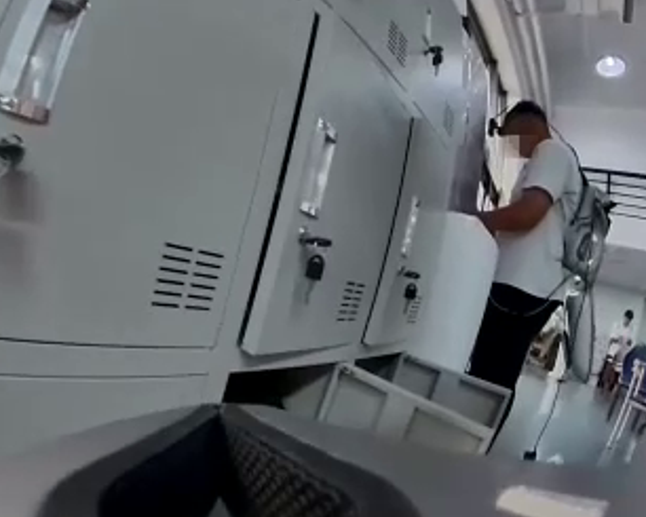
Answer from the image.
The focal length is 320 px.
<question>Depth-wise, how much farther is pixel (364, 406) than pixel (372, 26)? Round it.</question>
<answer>Approx. 10 centimeters.</answer>
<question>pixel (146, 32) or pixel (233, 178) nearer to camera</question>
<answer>Pixel (146, 32).</answer>
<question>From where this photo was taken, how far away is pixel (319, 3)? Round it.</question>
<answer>Approx. 35 centimeters.</answer>
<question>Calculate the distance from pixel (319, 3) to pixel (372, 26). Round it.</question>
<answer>Approx. 13 centimeters.</answer>
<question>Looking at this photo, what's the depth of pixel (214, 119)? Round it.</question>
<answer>Approx. 26 centimeters.</answer>
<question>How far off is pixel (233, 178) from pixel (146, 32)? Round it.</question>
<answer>Approx. 15 centimeters.</answer>
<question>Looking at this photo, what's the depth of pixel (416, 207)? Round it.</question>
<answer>Approx. 61 centimeters.</answer>
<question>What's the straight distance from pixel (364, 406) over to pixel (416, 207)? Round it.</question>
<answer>Approx. 37 centimeters.</answer>
